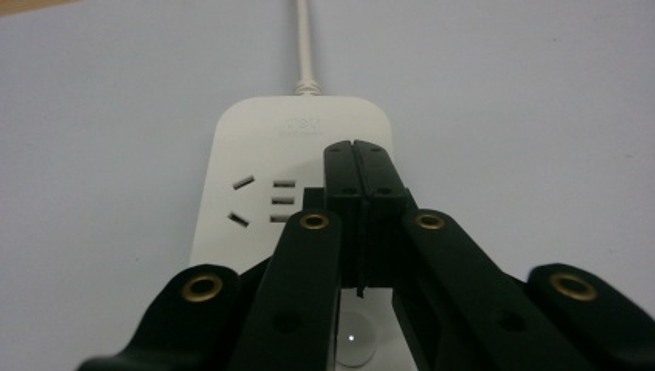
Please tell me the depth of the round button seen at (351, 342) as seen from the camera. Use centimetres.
8.3 cm.
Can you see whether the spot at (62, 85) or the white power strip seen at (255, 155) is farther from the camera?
The spot at (62, 85).
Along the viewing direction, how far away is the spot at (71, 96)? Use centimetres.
18.1 cm.
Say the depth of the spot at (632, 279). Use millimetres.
132 mm.
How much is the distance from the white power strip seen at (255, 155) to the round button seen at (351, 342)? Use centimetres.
7.2 cm.
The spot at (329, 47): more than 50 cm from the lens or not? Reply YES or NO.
NO.
